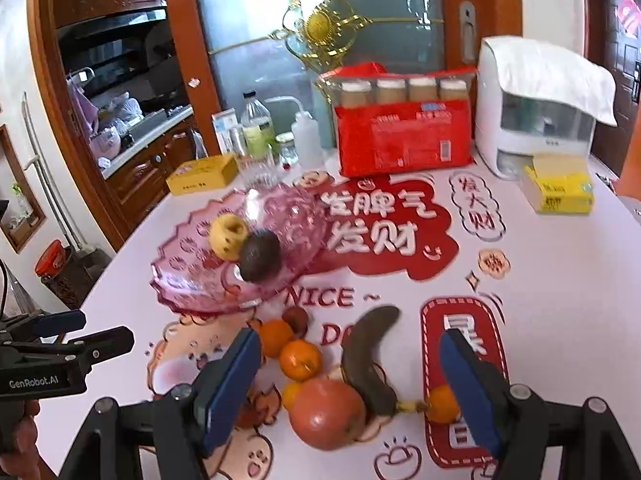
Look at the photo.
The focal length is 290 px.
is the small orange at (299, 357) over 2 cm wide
yes
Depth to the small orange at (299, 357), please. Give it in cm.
The camera is separated from the small orange at (299, 357) by 27.9 cm.
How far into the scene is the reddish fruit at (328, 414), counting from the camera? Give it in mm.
Seen from the camera, the reddish fruit at (328, 414) lies at a depth of 212 mm.
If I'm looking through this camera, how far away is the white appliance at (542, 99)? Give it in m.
Looking through the camera, the white appliance at (542, 99) is about 0.383 m away.
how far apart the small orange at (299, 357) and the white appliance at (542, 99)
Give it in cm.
The Euclidean distance from the small orange at (299, 357) to the white appliance at (542, 99) measures 55.2 cm.
